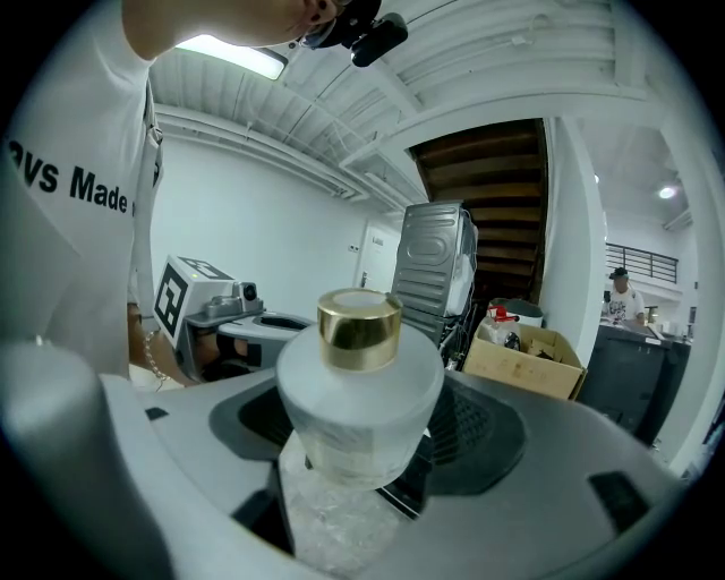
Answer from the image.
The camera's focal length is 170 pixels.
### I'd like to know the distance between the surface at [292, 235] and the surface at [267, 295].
I'd say 0.88 meters.

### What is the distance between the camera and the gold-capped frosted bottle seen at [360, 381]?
0.05 meters or so.

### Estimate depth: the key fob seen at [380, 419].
I can't tell, because I don't see any key fob.

